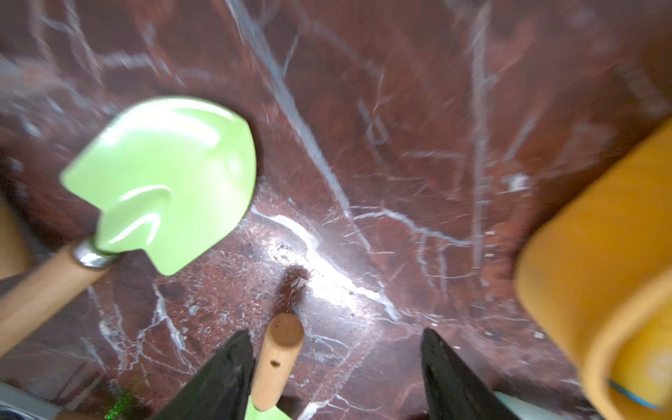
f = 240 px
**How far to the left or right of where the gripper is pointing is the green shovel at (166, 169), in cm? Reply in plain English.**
The side offset from the fingertips to the green shovel at (166, 169) works out to 9.3 cm to the left.

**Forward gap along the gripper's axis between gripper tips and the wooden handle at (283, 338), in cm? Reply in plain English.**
The forward offset of the wooden handle at (283, 338) from the gripper's fingertips along the approach axis is 2.5 cm.

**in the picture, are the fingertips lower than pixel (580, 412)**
No.

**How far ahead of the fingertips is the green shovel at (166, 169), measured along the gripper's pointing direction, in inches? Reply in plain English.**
The approach-axis offset between the TCP and the green shovel at (166, 169) is 2.5 in.

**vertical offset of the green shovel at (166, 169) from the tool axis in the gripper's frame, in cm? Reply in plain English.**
For the arm to point straight at the green shovel at (166, 169), its up/down shift in the tool frame is 4.7 cm up.

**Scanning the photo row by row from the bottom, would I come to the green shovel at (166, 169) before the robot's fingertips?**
No.

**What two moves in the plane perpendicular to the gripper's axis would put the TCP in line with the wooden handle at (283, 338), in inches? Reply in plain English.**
Aligning the claw with the wooden handle at (283, 338) in the tool frame takes 1.1 in to the left and 1.3 in down.

